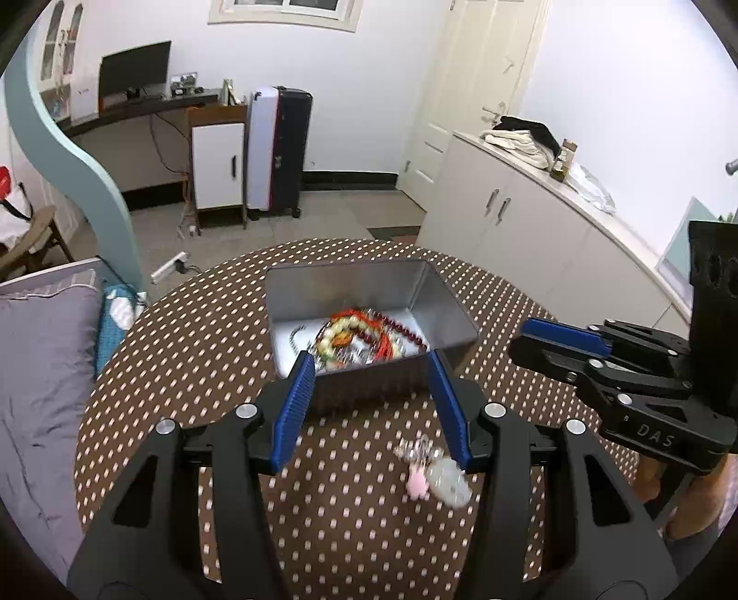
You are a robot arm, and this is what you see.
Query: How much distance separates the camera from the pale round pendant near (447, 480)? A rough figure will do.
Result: 16 cm
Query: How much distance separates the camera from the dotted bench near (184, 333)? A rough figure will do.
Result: 21 cm
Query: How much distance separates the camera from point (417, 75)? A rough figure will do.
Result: 180 cm
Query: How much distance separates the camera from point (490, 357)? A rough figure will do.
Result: 27 cm
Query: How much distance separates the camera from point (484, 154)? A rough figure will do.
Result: 105 cm
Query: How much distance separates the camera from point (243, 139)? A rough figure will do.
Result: 117 cm
